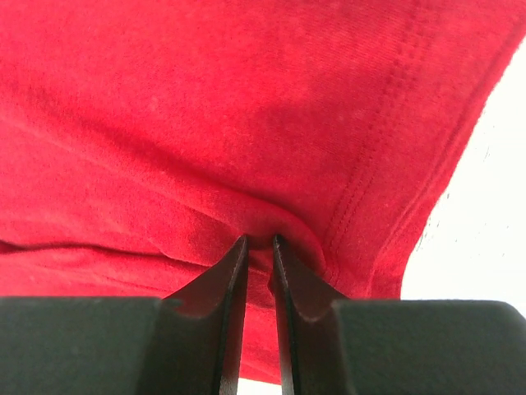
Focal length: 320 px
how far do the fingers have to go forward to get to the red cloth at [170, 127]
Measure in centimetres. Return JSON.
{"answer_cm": 2.1}

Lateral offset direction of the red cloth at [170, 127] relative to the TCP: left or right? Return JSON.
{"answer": "left"}

